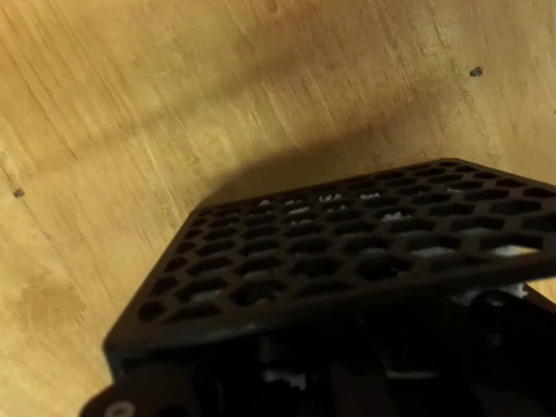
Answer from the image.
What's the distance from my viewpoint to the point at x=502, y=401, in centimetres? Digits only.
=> 7.6
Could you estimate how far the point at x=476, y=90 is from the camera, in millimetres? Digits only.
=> 221
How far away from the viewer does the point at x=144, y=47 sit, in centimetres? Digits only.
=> 21.0
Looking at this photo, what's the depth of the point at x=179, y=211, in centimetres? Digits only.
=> 22.9
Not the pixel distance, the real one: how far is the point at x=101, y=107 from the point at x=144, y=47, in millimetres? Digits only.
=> 36
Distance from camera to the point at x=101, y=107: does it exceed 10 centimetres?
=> Yep.
